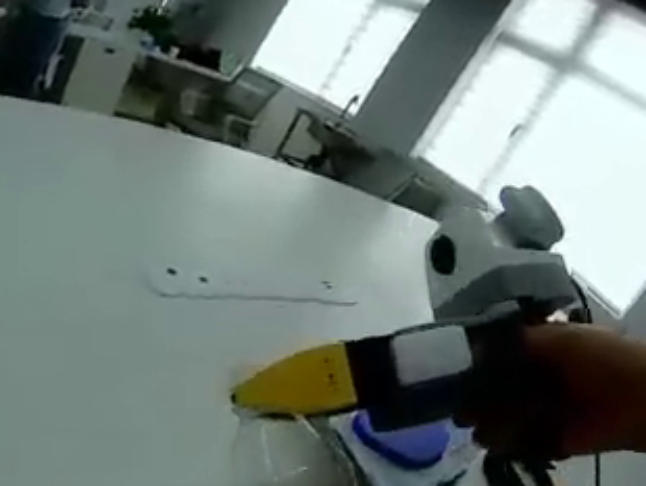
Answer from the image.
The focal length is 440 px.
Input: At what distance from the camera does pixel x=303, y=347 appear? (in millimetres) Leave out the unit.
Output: 411
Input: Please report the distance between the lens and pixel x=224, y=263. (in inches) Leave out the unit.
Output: 19.0
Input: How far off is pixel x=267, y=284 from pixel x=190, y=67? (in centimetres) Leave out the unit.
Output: 312.6
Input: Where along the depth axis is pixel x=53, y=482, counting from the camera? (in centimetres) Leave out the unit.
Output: 16.8
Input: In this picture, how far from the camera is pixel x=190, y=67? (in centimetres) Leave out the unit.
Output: 310.5
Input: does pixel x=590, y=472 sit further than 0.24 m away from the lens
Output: Yes
